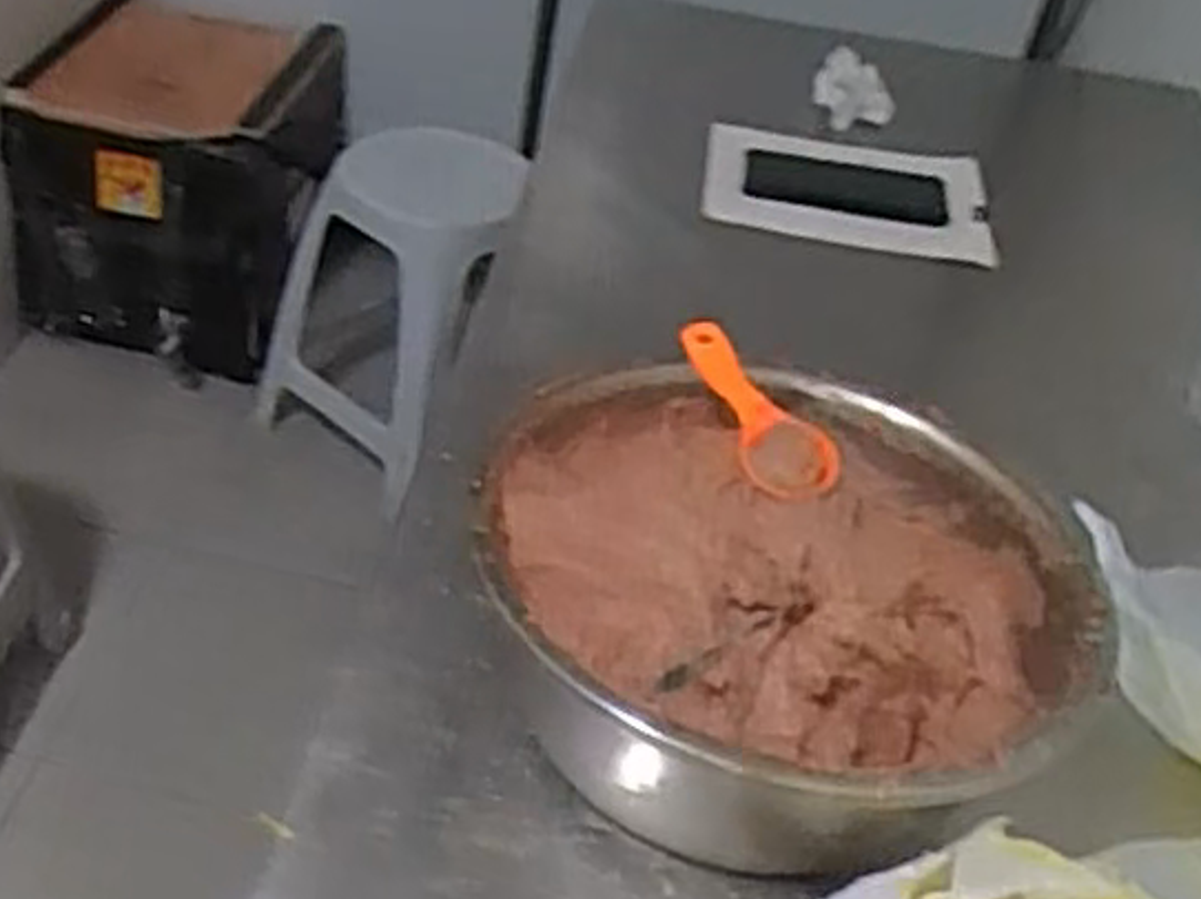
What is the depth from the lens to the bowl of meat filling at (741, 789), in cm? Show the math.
Edges: (493, 609), (1112, 609)
Physical size parallel to the image plane: about 29.7 cm
Apparent size = 1112 - 493 = 619 px
Focal length: about 1430 px
Distance from the camera = focal length * physical size / apparent size = 1430 * 29.7 / 619 = 68.6 cm
